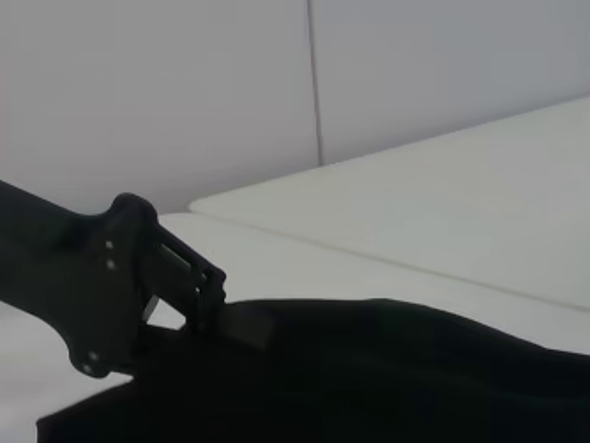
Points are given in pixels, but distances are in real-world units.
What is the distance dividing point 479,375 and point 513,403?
0.036m

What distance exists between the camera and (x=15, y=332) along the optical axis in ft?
2.111

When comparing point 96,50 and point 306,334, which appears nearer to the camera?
point 306,334

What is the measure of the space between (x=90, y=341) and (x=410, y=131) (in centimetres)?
73.2

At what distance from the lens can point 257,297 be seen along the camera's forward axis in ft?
2.184

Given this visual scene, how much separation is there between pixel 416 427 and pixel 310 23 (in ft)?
2.103

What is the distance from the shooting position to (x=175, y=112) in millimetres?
965

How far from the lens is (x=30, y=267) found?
1.398 feet

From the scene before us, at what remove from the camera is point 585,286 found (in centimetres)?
63.1

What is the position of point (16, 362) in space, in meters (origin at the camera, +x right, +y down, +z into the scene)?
(-0.156, 0.080, 0.592)

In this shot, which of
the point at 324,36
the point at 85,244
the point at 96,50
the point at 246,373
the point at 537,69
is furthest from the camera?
the point at 537,69

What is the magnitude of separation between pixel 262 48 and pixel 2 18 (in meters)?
0.251

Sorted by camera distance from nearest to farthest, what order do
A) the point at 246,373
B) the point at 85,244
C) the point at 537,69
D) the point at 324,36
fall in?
the point at 85,244, the point at 246,373, the point at 324,36, the point at 537,69

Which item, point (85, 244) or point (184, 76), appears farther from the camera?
point (184, 76)

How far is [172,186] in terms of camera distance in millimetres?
975

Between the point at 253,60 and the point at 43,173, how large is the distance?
22.9 centimetres

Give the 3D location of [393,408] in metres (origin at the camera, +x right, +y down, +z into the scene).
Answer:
(0.043, 0.082, 0.468)

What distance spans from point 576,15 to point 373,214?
0.506 metres

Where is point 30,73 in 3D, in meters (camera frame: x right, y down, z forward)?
(-0.220, -0.124, 0.885)

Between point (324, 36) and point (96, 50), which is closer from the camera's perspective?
point (96, 50)

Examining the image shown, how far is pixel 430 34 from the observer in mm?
1114

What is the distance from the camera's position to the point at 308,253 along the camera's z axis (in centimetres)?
75.5

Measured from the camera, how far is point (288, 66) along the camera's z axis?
102.5 centimetres
